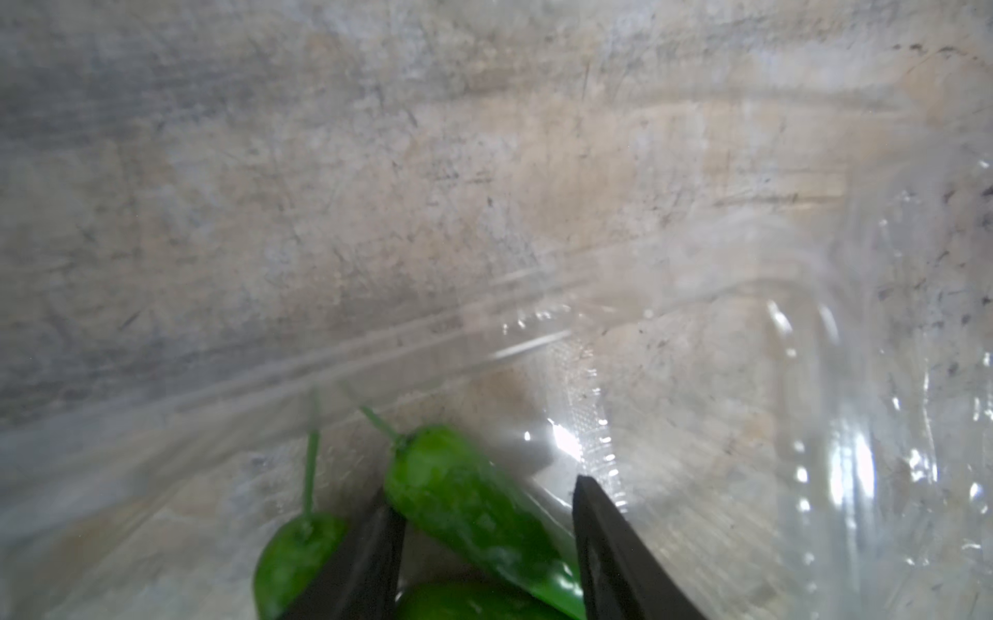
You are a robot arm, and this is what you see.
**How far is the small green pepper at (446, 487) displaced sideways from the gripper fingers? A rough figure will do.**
Looks like 1cm left.

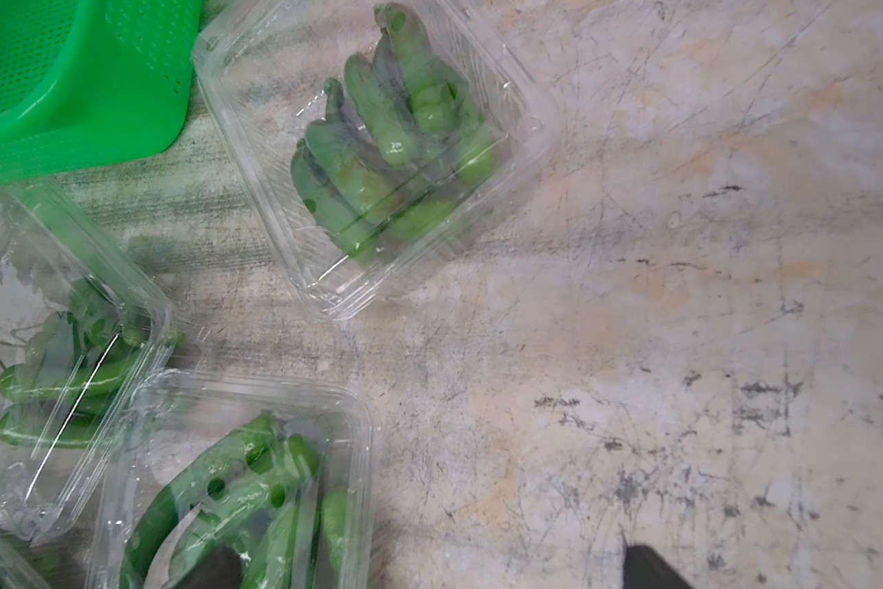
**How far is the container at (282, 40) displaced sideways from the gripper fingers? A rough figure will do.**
Looks like 11cm left.

